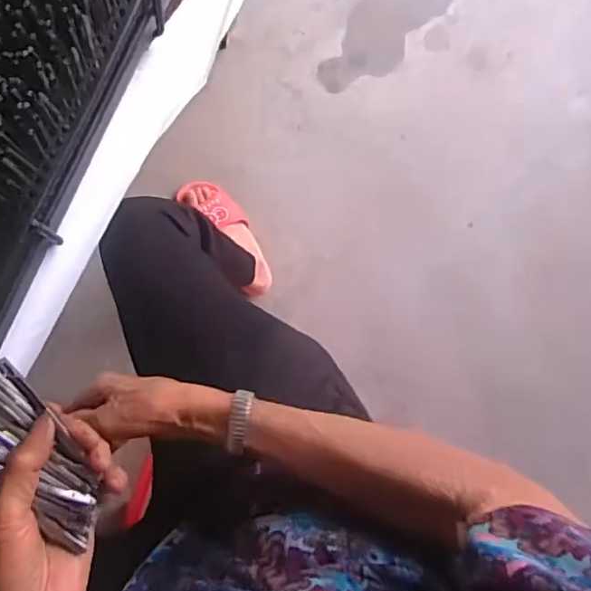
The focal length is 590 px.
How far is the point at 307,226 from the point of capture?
1.161 metres

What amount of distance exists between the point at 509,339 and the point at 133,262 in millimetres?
839

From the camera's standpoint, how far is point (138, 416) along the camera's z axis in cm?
47.3

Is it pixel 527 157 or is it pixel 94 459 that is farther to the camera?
pixel 527 157

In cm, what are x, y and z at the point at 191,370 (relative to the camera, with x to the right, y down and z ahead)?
(-11.5, 7.9, 62.6)

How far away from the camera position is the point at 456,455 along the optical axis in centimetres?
44.8

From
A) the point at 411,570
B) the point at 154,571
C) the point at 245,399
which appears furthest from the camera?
the point at 154,571

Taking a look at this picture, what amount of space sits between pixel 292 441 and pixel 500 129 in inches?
37.19

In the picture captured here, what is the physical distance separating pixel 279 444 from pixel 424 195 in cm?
82.3

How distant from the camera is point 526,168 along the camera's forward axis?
122.6 centimetres

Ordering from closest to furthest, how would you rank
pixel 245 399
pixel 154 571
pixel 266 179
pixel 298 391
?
pixel 245 399 → pixel 154 571 → pixel 298 391 → pixel 266 179

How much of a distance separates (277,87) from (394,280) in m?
0.435

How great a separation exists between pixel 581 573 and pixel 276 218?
89.5 centimetres

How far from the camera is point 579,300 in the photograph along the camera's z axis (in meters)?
1.280

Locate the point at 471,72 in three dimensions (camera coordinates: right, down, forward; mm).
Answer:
(336, -446, 1225)

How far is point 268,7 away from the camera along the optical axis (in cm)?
113.7

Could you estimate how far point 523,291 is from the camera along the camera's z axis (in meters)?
1.241

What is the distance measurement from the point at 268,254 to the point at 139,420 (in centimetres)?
69.7

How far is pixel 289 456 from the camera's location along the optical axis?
47.1 centimetres

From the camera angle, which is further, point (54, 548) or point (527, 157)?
point (527, 157)

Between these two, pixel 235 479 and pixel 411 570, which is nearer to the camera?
pixel 411 570

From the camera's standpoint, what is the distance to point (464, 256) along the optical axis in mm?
1195

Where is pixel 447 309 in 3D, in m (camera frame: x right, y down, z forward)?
(0.270, 0.022, 1.186)
